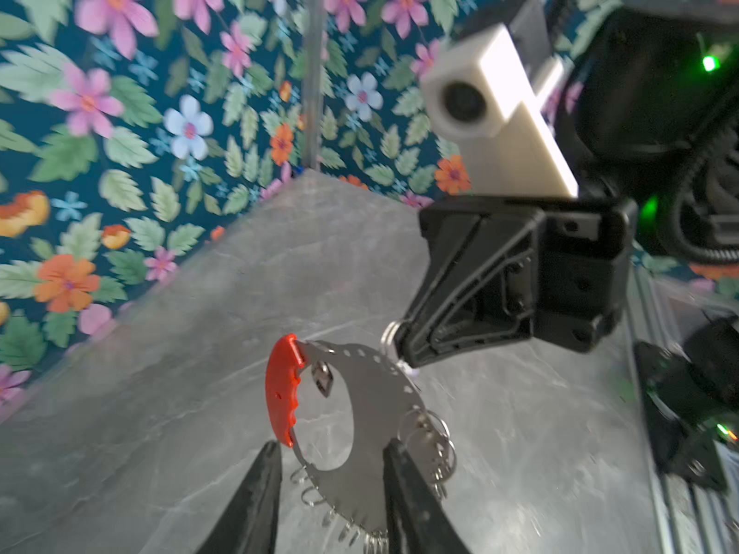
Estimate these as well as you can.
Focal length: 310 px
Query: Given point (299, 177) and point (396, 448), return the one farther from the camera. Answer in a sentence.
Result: Of point (299, 177) and point (396, 448), the more remote from the camera is point (299, 177).
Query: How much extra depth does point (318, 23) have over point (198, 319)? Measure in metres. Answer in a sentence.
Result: Seen from the camera, point (318, 23) lies further off than point (198, 319) by about 0.187 m.
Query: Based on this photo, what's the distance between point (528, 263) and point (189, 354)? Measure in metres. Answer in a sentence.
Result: The distance of point (528, 263) from point (189, 354) is about 0.431 m.
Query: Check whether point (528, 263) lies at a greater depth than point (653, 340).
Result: Nope.
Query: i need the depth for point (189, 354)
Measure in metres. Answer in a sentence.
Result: Seen from the camera, point (189, 354) lies at a depth of 0.412 m.
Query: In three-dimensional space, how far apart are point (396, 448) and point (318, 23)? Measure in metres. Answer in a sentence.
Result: The distance separating point (396, 448) and point (318, 23) is roughly 0.778 m.
